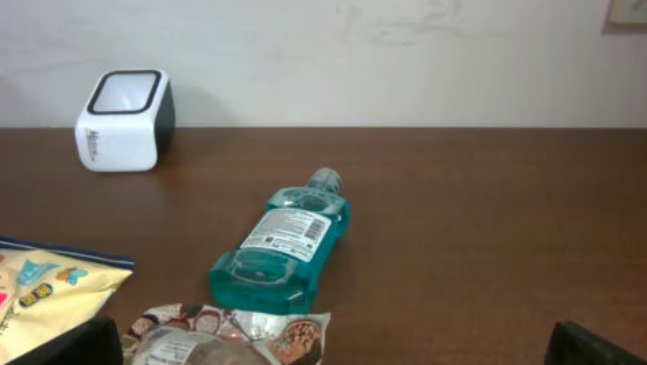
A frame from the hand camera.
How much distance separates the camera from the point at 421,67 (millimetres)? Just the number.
591
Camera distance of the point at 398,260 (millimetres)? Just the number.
380
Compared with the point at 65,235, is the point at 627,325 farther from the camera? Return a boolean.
False
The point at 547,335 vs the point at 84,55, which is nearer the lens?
point at 547,335
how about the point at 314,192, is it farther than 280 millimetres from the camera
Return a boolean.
True
